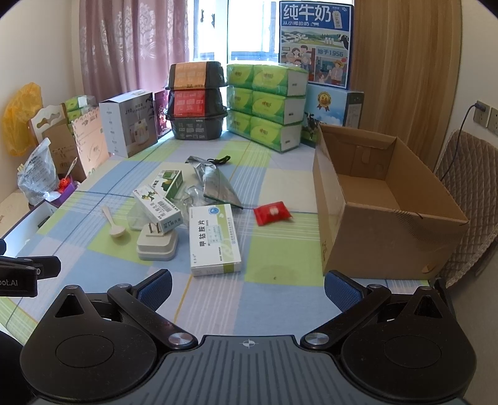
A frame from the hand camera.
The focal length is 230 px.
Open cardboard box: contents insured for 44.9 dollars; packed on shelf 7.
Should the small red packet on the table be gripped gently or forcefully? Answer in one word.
Gently
Can you estimate how far the longer white carton @ (157, 204) is from the item @ (157, 241), in centimeters? Answer in JSON.
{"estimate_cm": 6.6}
The white-green medicine box @ (215, 238) — how wide is it in reality, in centimeters? Answer in JSON.
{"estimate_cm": 7.2}
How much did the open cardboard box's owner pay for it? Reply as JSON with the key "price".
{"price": "can't tell from the photo"}
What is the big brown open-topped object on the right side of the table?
A cardboard box
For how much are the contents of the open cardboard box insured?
44.9 dollars
